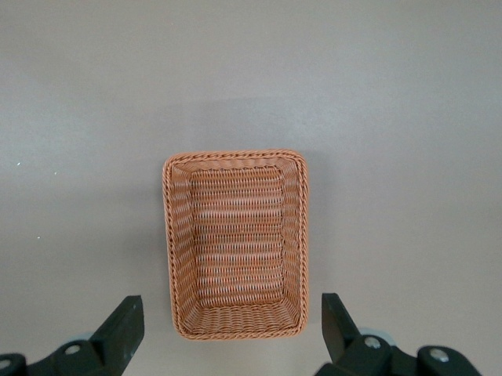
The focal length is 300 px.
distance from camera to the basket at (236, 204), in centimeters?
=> The depth is 56.9 centimeters.
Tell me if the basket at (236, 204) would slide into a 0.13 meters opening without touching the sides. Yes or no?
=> No
